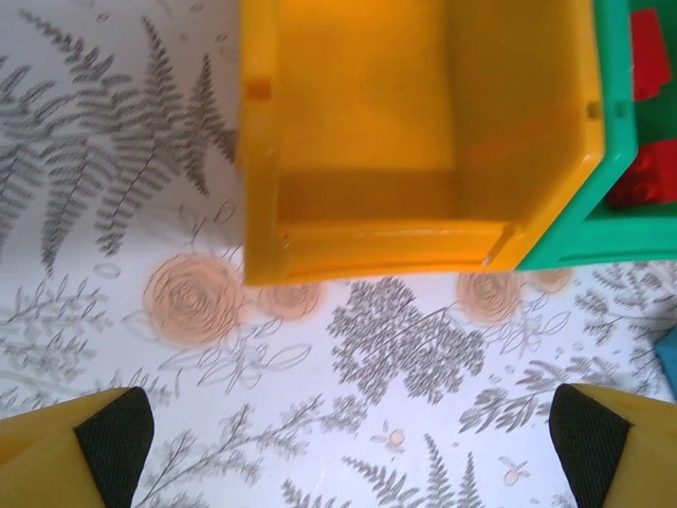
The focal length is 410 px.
[request] Looking at this shot, is the red lego near column 647, row 182 on the right side of the fingertips? Answer yes or no.
[reply] Yes.
[request] The orange-yellow bin near column 421, row 134 is the goal: which vertical direction on screen gets the green container near column 588, row 233 there?
[reply] Up.
[request] Which side of the orange-yellow bin near column 421, row 134 is the green container near column 588, row 233 on in the image, left or right?
[reply] Right.
[request] If the gripper moves 20 cm forward, will its fingertips undershoot the orange-yellow bin near column 421, row 134? Answer yes or no.
[reply] No.
[request] In which vertical direction within the image would the gripper move away from the red lego near column 647, row 182?
[reply] Down.
[request] Would a 30 cm advance along the gripper axis leave the fingertips short of the level of the red lego near column 647, row 182? Answer yes or no.
[reply] No.
